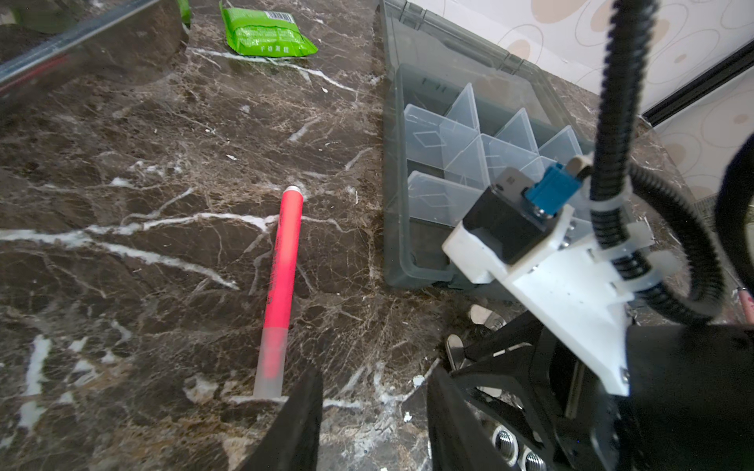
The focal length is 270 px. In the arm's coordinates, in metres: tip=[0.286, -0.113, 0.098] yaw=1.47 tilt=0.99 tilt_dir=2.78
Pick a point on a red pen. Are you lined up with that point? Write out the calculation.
Red pen: at (286, 252)
Where the gripper would land if lowered straight down: (320, 384)
Error right in the image ≈ -0.033 m
Error up in the image ≈ 0.076 m
Image right, in the arm's axes = (cos(yaw), sin(yaw)) = (cos(1.47), sin(1.47)) = (0.101, 0.995)
Image up, in the arm's axes = (-sin(yaw), cos(yaw)) = (-0.995, 0.101)
Move = error right · image right + error up · image up = -0.033 · (0.101, 0.995) + 0.076 · (-0.995, 0.101) = (-0.079, -0.025) m
Target = tip + move = (0.286, -0.113) + (-0.079, -0.025) = (0.207, -0.138) m
Length of the move = √((-0.079)² + (-0.025)²) = 0.083 m
Lined up (within 0.02 m)? 0.083 ≥ 0.02, so no
